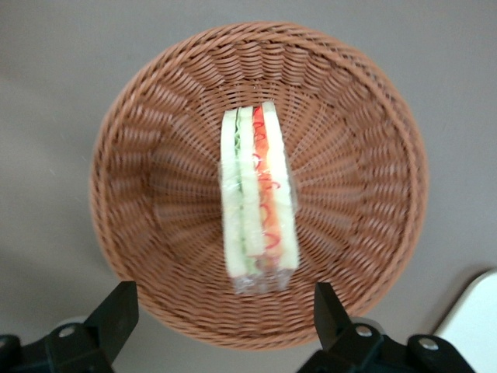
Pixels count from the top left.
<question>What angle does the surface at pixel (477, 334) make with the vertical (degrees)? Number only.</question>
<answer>90</answer>
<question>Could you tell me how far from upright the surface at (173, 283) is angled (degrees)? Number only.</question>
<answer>33</answer>
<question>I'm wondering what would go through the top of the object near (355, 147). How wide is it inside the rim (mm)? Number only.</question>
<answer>272</answer>
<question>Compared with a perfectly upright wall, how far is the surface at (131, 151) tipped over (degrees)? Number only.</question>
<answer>30</answer>
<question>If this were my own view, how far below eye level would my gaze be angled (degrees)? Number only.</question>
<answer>78</answer>
